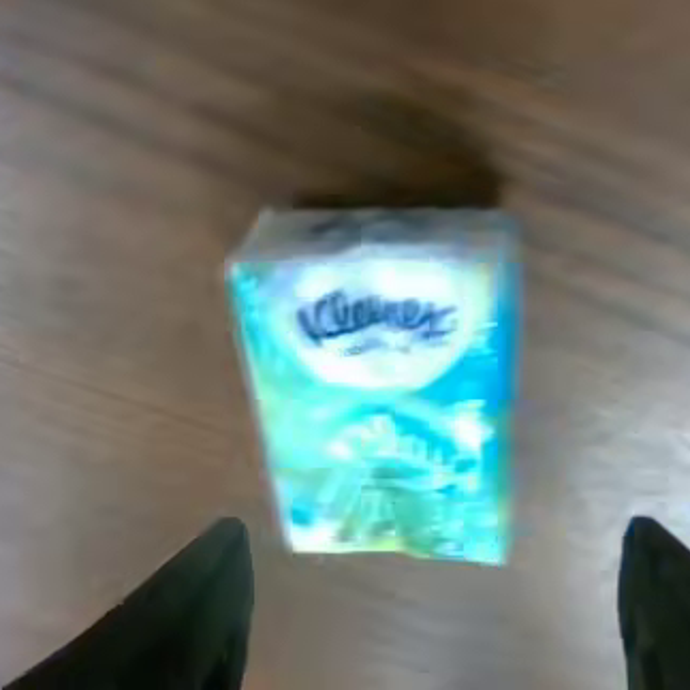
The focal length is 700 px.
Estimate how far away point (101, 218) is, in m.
0.16
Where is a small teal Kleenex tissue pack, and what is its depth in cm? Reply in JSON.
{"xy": [377, 385], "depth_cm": 13.8}
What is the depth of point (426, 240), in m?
0.13
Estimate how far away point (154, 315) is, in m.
0.17
